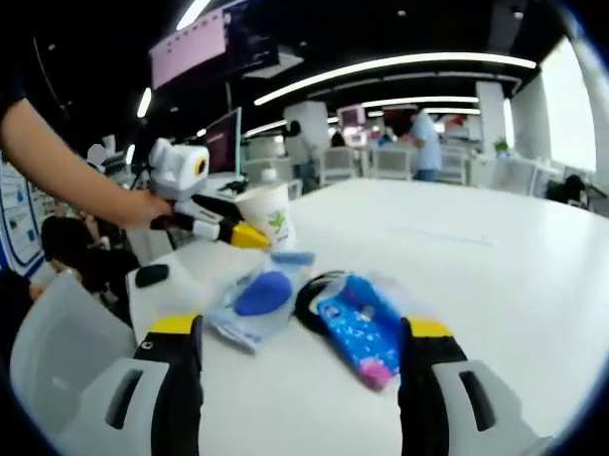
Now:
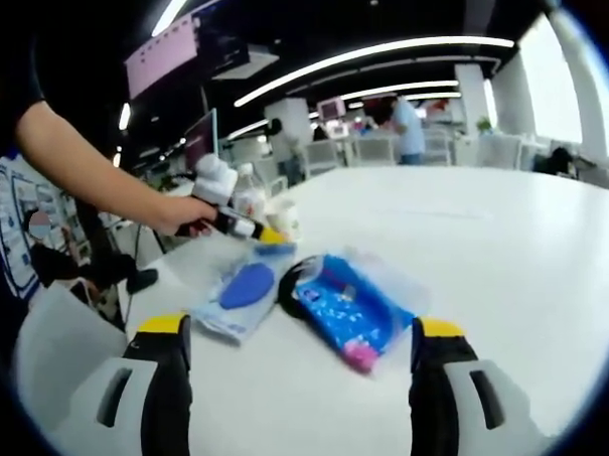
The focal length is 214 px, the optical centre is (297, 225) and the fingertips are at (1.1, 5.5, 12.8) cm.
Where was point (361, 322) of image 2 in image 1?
[378, 342]
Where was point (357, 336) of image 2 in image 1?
[374, 355]
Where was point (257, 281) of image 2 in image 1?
[274, 290]
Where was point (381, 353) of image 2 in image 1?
[394, 373]
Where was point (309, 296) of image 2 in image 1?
[329, 312]
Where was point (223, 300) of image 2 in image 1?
[239, 306]
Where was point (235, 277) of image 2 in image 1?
[251, 283]
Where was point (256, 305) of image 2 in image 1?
[272, 315]
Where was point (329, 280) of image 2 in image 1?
[350, 299]
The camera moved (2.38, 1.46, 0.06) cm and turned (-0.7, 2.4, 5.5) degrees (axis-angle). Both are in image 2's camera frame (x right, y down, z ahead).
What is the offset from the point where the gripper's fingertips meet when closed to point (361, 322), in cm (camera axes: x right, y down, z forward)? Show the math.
Match in image 1: (378, 342)
Lens distortion: too large to triangulate
Estimated depth ≈ 19.3 cm
Right of the camera ≈ 6.5 cm
Down from the camera ≈ 9.9 cm
Offset = (right, down, depth) − fingertips = (6.5, 9.9, 19.3) − (1.1, 5.5, 12.8) = (5.4, 4.4, 6.5) cm
Would closing now pinch that exact spot? no
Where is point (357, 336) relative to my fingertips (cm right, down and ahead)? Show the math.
Match in image 1: (374, 355)
Lens distortion: too large to triangulate
Estimated depth ≈ 18.0 cm
Right of the camera ≈ 5.8 cm
Down from the camera ≈ 10.8 cm
Offset = (right, down, depth) − fingertips = (5.8, 10.8, 18.0) − (1.1, 5.5, 12.8) = (4.7, 5.3, 5.2) cm
Would closing now pinch that exact spot? no
